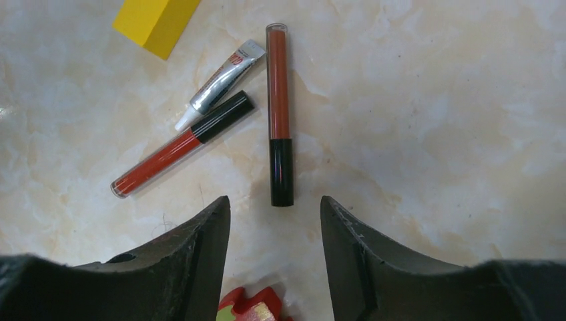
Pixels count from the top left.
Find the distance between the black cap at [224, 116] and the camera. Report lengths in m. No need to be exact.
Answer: 0.17 metres.
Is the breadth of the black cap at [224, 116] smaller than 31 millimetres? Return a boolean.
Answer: True
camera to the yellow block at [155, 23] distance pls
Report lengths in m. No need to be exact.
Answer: 0.16 metres.
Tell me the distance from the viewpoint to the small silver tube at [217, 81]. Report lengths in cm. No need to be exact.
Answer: 17 centimetres.
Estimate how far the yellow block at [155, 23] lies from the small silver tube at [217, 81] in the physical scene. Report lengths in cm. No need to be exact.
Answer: 5 centimetres.
